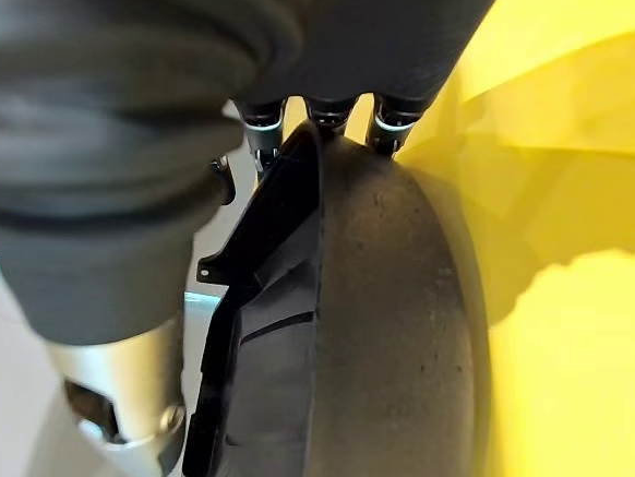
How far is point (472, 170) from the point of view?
0.149m

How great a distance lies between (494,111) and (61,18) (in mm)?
166

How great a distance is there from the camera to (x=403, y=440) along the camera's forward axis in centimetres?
7.7

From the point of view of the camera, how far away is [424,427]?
0.271ft

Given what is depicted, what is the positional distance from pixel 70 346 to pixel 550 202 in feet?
0.481

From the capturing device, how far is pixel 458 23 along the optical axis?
0.232 feet

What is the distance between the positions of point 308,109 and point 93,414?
0.344 feet

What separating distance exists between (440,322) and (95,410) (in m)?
0.092

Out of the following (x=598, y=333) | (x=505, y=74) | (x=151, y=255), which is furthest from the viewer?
(x=505, y=74)

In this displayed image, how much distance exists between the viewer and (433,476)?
79mm

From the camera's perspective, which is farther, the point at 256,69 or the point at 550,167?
the point at 550,167

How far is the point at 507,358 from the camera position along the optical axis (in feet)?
0.394

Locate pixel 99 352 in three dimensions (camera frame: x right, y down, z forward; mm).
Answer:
(-43, 23, 66)

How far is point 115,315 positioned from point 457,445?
8.7cm

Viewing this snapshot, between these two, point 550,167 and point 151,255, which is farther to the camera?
point 550,167

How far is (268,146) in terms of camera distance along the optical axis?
13.5 cm

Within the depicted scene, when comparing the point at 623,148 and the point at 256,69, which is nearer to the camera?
the point at 256,69

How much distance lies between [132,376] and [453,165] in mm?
145

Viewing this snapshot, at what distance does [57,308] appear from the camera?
0.058 metres

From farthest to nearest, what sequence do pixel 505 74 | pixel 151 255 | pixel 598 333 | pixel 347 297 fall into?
pixel 505 74 → pixel 598 333 → pixel 347 297 → pixel 151 255

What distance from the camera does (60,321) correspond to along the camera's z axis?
6.0 centimetres

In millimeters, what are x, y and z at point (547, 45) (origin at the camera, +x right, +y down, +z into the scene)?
(97, -81, 156)

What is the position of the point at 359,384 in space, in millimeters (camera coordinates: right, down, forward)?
(9, 33, 76)
